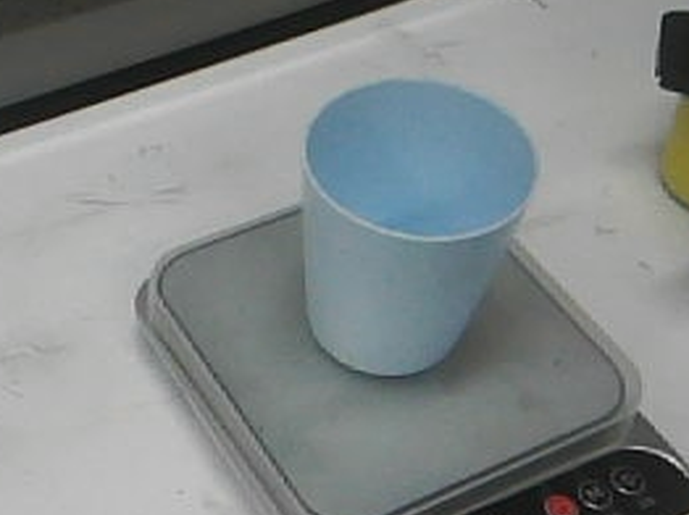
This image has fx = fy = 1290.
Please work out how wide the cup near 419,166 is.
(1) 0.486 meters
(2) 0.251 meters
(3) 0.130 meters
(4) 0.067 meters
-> 4
